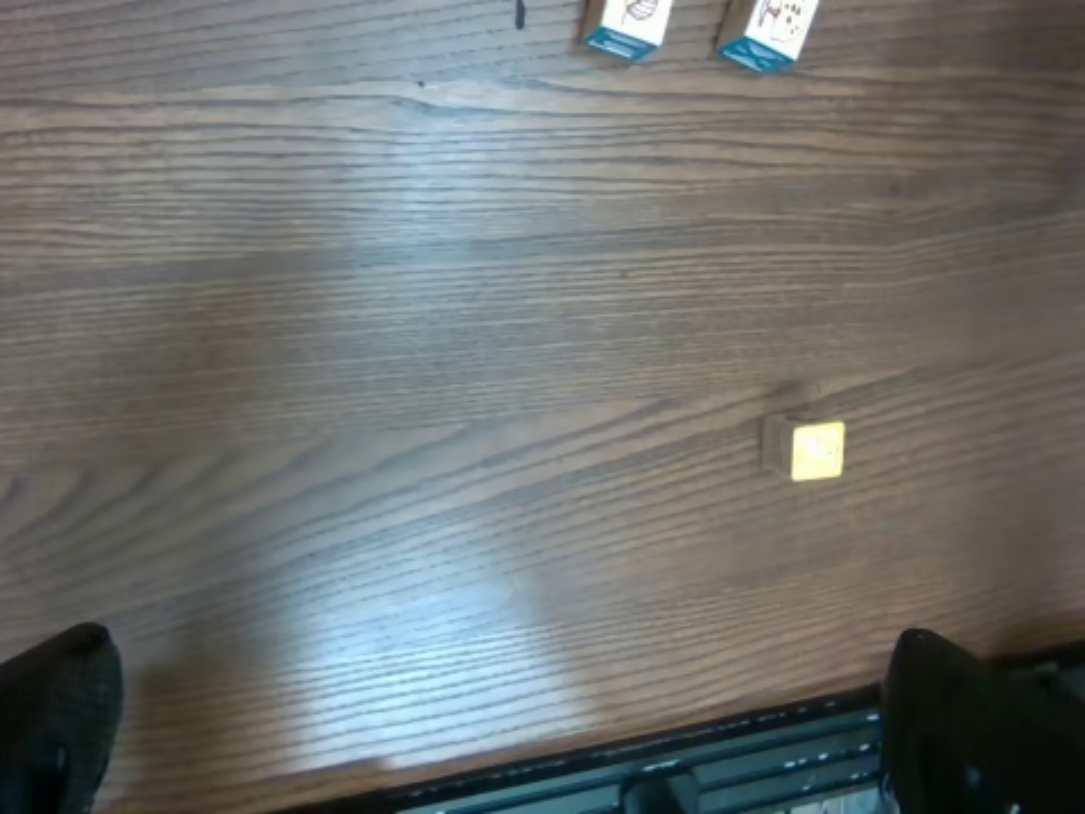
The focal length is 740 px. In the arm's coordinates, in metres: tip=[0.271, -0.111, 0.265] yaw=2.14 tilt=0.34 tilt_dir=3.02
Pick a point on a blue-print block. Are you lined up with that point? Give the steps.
Blue-print block: at (744, 48)
Spot straight below the gripper: (366, 368)
Error right in the picture ≈ 0.179 m
Error up in the picture ≈ 0.154 m
Picture right, in the arm's axes = (cos(yaw), sin(yaw)) = (cos(2.14), sin(2.14)) = (-0.539, 0.842)
Picture up, in the arm's axes = (-sin(yaw), cos(yaw)) = (-0.842, -0.539)
Move = error right × picture right + error up × picture up = 0.179 × (-0.539, 0.842) + 0.154 × (-0.842, -0.539) = (-0.226, 0.068) m
Target = tip + move = (0.271, -0.111) + (-0.226, 0.068) = (0.045, -0.043) m
Length of the move = √((-0.226)² + 0.068²) = 0.236 m
Lined up (within 0.02 m)? 0.236 ≥ 0.02, so no
